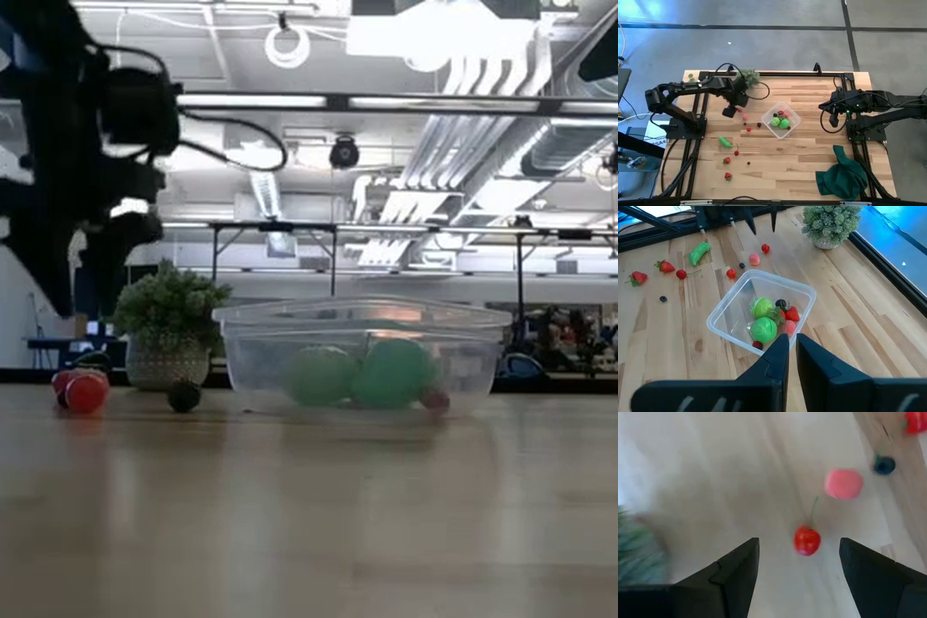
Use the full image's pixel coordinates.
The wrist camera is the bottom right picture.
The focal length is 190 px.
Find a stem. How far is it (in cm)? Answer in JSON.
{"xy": [813, 510], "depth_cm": 17.0}
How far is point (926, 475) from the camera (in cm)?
15.8
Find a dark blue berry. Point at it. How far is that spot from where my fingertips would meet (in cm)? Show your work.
Where the fingertips would meet: at (804, 547), depth ≈ 11.0 cm
Dark blue berry: at (884, 464), depth ≈ 15.2 cm
Ahead = object depth − fingertip depth = 15.2 − 11.0 = 4.2 cm
Right of the fingertips ≈ 6.9 cm
Down from the fingertips ≈ -6.0 cm
Straight-line distance = √(ahead² + right² + down²) = √(4.2² + 6.9² + (-6.0)²) = 10.1 cm
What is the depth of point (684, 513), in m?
0.18
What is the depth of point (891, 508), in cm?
16.5
